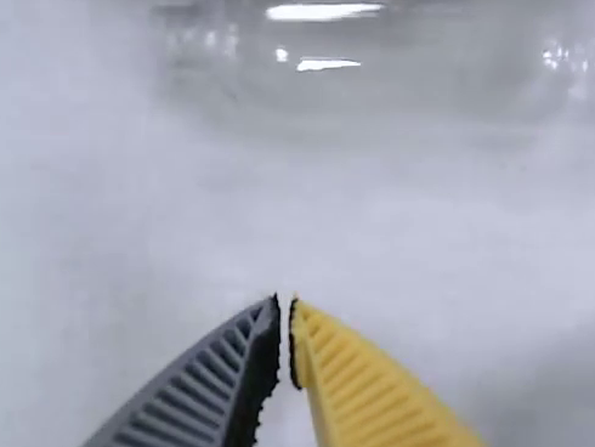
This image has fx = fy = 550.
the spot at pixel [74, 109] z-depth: 9 inches
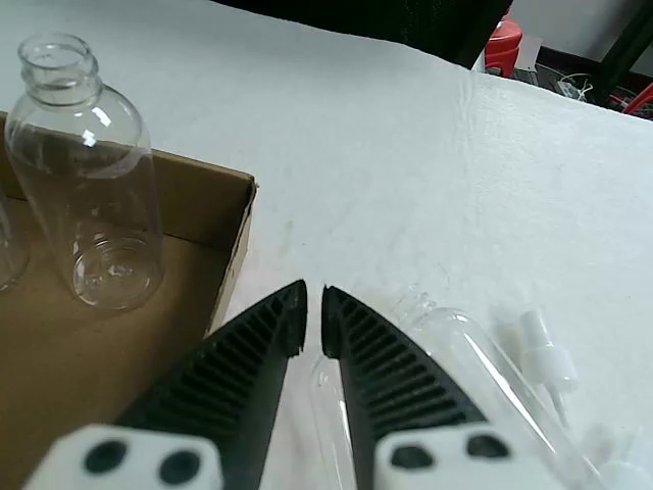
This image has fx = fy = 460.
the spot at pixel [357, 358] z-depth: 4 inches
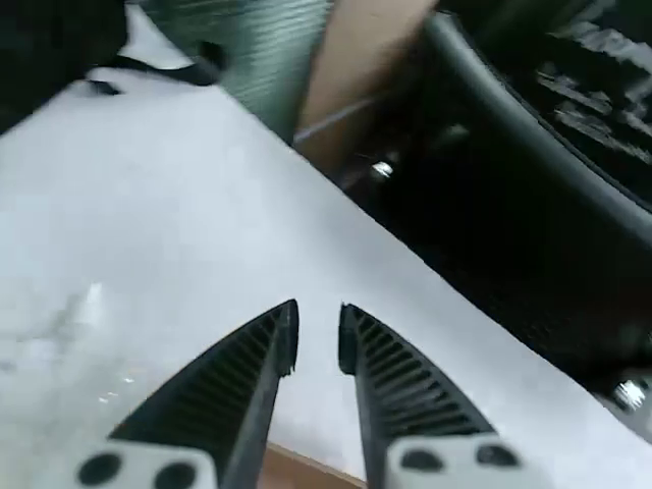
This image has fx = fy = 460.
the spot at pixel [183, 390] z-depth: 4 inches
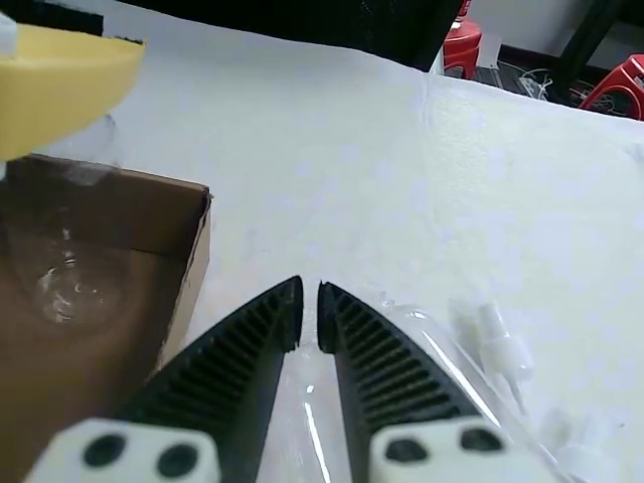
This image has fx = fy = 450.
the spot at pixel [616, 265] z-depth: 12 inches
